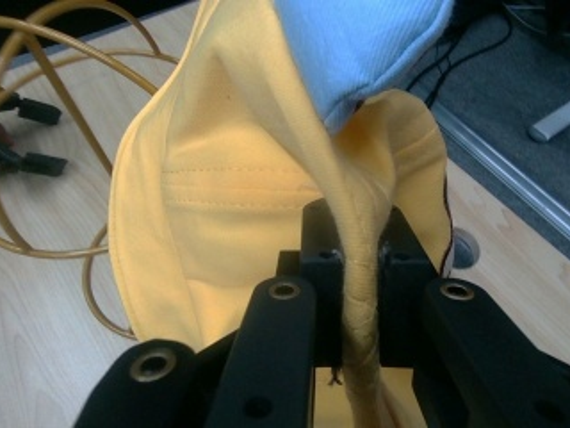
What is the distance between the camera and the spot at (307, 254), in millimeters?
approx. 81mm

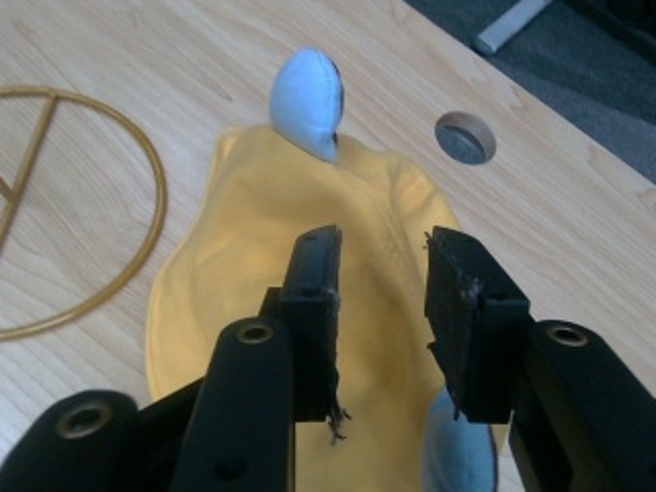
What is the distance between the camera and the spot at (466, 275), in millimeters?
approx. 82mm

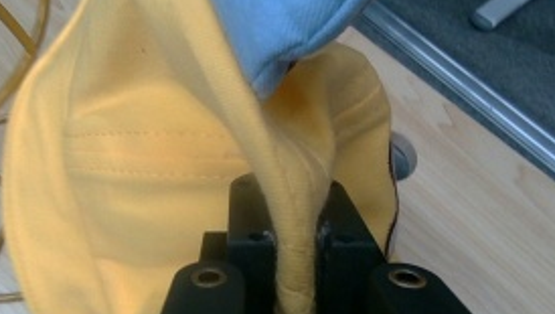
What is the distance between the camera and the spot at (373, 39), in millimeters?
approx. 1280mm

